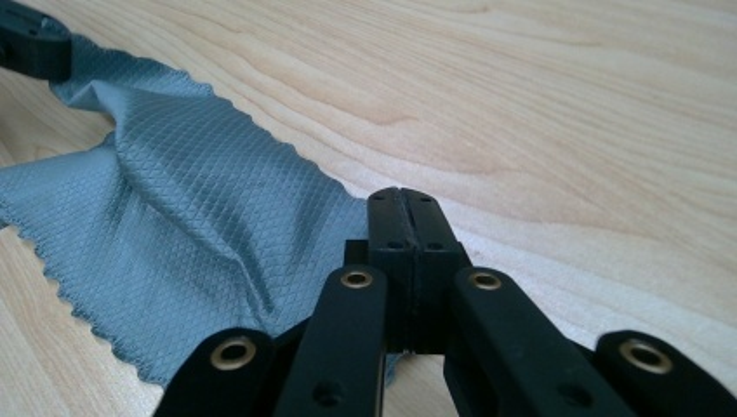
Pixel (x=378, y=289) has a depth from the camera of 7.1cm.
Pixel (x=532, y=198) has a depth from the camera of 15.2cm.
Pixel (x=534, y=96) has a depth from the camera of 18.0cm.
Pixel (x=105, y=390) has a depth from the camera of 13.2cm.
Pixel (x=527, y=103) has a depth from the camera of 17.8cm.
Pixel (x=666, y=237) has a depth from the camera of 13.7cm.
